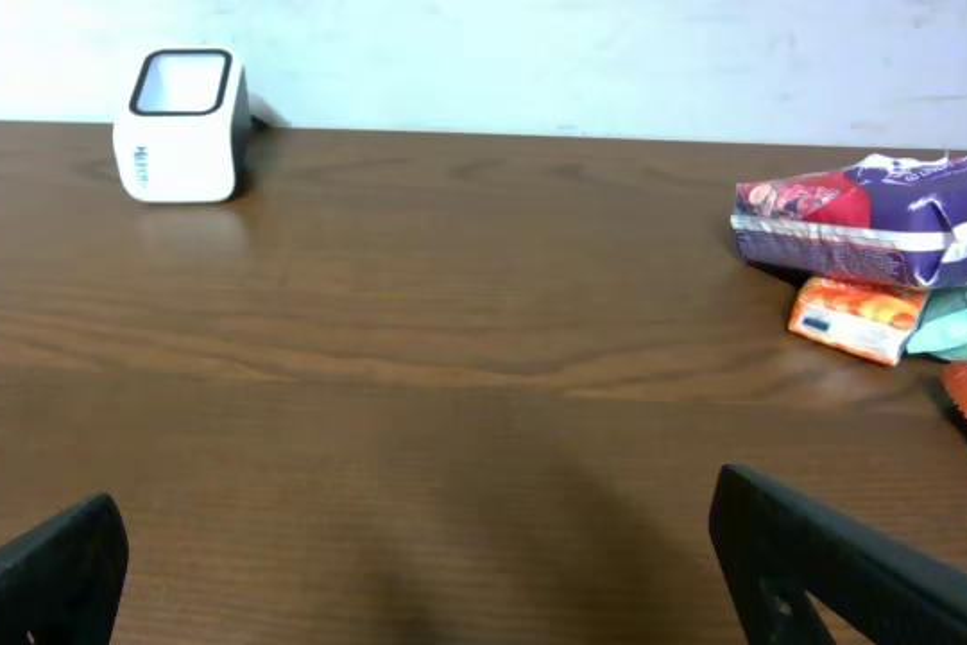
1. If we only count the gripper's forward direction, how far is the purple packet at (862,214) from the fingertips in cm? Roughly is fine.
about 23 cm
2. Euclidean distance, fingertips → the orange packet at (851,314) in cm? Roughly is fine.
about 33 cm
3. My fingers vs the purple packet at (862,214): how far apart, left to right in cm? Roughly is fine.
24 cm to the right
